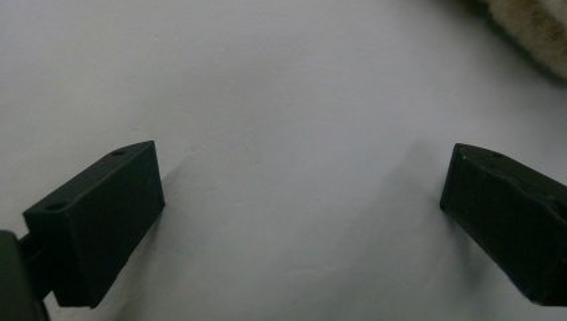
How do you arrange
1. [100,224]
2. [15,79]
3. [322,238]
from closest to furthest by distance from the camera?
1. [100,224]
2. [322,238]
3. [15,79]

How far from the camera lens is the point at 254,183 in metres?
0.099

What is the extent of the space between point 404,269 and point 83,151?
0.116 metres

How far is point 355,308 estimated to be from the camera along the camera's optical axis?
0.277 feet

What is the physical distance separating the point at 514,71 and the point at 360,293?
11.4 cm

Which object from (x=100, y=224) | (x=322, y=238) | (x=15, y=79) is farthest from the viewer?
(x=15, y=79)

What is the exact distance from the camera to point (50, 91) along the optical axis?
0.371 ft

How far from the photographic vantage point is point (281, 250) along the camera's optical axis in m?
0.091

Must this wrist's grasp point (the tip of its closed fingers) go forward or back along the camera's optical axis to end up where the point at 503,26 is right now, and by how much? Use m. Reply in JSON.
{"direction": "forward", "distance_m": 0.022}

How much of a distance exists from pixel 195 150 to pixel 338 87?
61 millimetres

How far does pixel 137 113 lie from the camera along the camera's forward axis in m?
0.110

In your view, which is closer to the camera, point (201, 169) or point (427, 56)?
point (201, 169)

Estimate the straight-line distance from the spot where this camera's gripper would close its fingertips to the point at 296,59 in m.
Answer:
0.041

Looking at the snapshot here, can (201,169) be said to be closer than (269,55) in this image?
Yes

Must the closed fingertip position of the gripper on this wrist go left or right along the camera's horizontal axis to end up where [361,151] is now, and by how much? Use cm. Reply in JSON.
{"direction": "right", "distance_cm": 2.4}

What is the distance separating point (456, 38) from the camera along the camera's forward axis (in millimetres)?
129

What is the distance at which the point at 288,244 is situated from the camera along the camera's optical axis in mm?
92

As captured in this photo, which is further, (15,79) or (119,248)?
(15,79)

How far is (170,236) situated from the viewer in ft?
0.302

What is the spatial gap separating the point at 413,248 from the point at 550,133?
74 millimetres

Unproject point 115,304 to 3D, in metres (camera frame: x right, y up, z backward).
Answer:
(-0.049, -0.042, -0.084)

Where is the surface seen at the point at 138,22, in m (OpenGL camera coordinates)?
(-0.065, 0.062, -0.129)

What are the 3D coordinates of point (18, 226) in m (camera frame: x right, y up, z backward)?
(-0.085, -0.021, -0.092)

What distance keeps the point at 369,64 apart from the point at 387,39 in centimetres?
1.7

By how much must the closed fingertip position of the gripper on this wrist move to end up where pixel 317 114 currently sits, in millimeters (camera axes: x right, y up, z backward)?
(8, 13, -4)

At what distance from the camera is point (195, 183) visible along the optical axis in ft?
0.325

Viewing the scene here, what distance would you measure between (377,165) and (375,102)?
0.027m
